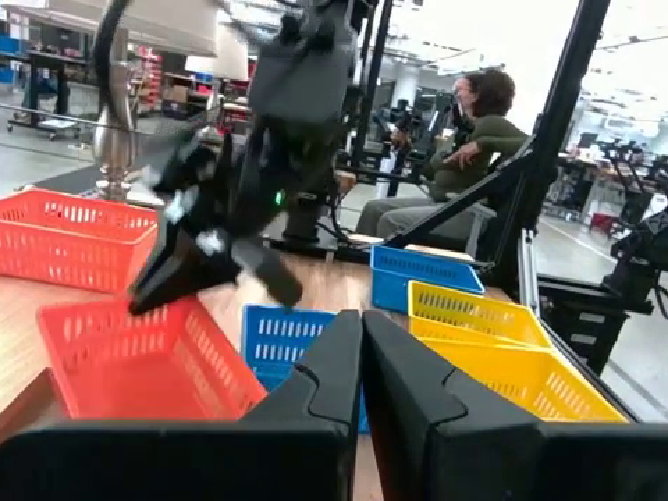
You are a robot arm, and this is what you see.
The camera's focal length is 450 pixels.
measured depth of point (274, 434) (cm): 3.4
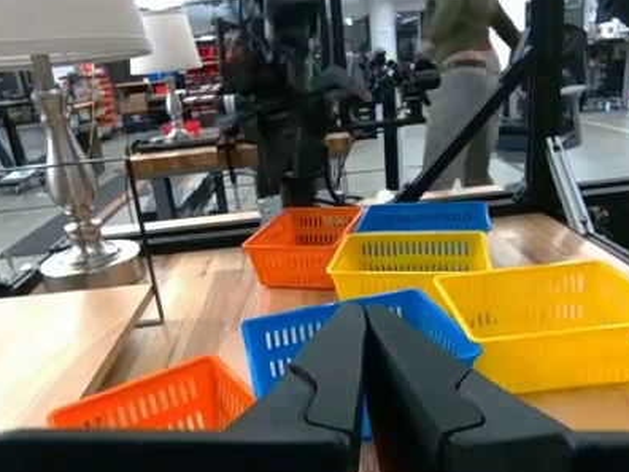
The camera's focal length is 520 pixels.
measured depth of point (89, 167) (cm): 66.2
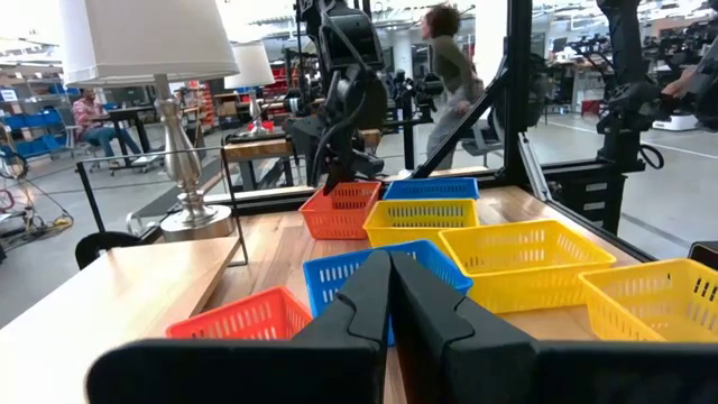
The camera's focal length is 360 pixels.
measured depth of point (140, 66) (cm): 49.2
